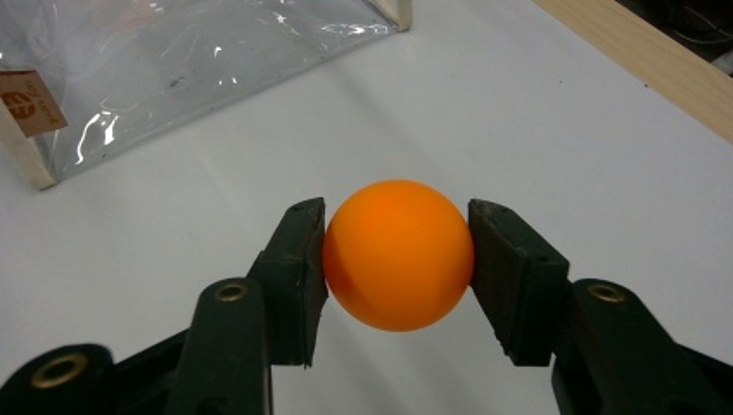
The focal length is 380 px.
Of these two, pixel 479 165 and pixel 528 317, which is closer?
pixel 528 317

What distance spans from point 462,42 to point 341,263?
237 mm

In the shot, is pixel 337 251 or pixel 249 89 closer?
pixel 337 251

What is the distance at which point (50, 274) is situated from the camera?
17.6 centimetres

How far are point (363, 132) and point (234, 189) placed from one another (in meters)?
0.081

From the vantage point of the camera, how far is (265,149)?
21.5cm

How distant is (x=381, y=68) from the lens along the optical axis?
0.821ft

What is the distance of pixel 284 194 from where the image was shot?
202mm

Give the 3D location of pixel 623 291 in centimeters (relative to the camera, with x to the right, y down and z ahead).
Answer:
(4.7, 1.5, 6.8)

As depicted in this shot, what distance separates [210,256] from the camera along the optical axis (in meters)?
0.183

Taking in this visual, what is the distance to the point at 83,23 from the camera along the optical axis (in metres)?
0.256

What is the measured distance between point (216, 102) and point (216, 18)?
8.1cm

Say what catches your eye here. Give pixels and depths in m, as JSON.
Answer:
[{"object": "orange ball", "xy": [398, 255], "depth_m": 0.077}]

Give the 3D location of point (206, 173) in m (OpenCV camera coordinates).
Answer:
(-0.087, -0.018, 0.206)

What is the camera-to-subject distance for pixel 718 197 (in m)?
0.213

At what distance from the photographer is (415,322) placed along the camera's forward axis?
0.269 ft

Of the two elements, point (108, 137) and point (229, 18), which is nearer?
point (108, 137)

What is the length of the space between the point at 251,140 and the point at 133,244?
0.268 ft
